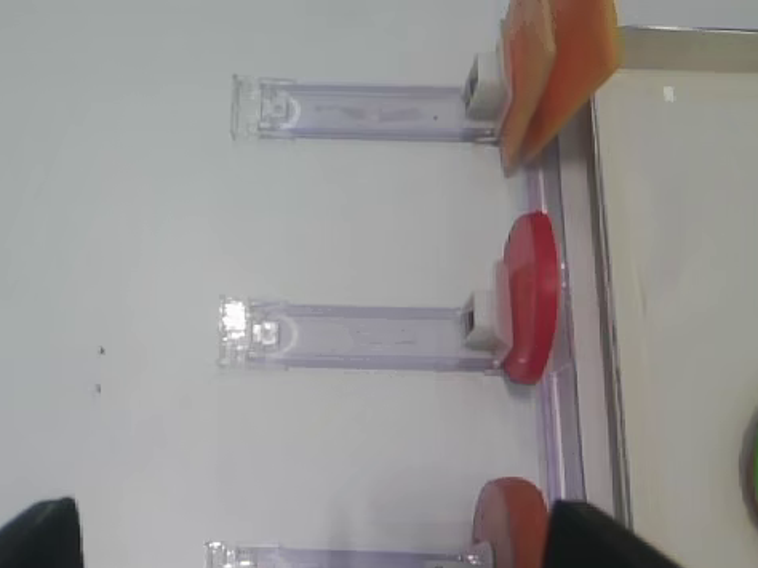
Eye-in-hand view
**If only the left half of the picture were blacked out, would the tomato at (x=528, y=295) be mostly blacked out too?**
no

**Which vertical line of a 3x3 composition grid lies farther from the tomato at (x=528, y=295): left or right?**
left

**Turn this picture through a full turn: is the cheese at (x=558, y=58) then on the right or left of it?**
right

